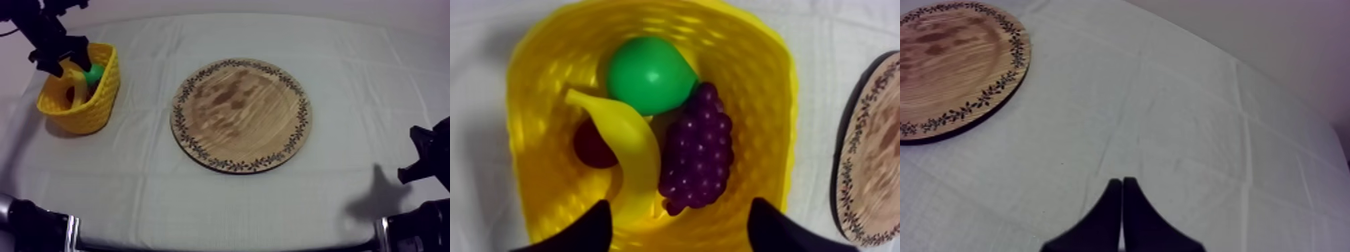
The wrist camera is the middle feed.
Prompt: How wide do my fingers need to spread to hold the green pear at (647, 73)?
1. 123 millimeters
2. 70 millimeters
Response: 2.

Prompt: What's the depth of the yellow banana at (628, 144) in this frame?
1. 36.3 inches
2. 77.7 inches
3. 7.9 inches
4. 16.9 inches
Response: 3.

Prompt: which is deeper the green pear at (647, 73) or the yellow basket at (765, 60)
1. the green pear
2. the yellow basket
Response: 1.

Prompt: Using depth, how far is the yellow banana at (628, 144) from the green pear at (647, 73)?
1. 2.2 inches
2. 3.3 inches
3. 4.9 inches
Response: 1.

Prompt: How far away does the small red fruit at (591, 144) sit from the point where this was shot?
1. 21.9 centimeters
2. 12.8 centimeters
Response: 1.

